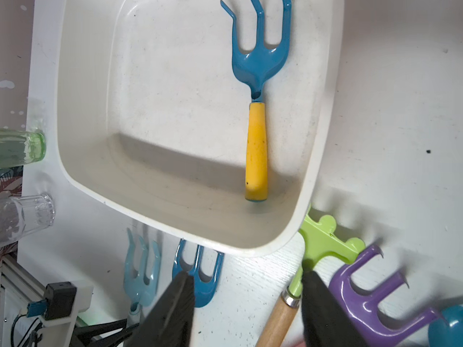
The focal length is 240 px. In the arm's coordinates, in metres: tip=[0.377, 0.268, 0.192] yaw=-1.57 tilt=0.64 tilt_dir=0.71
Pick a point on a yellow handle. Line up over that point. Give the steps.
Yellow handle: at (256, 154)
Going straight down, the gripper lands at: (303, 216)
Error right in the picture ≈ -0.064 m
Error up in the picture ≈ 0.041 m
Picture right, in the arm's axes = (cos(yaw), sin(yaw)) = (cos(-1.57), sin(-1.57)) = (0.001, -1.000)
Picture up, in the arm's axes = (-sin(yaw), cos(yaw)) = (1.000, 0.001)
Move = error right · picture right + error up · picture up = -0.064 · (0.001, -1.000) + 0.041 · (1.000, 0.001) = (0.041, 0.064) m
Target = tip + move = (0.377, 0.268) + (0.041, 0.064) = (0.418, 0.332) m
Length of the move = √(0.041² + 0.064²) = 0.076 m
Lined up already (within 0.02 m)? 0.076 ≥ 0.02, so no
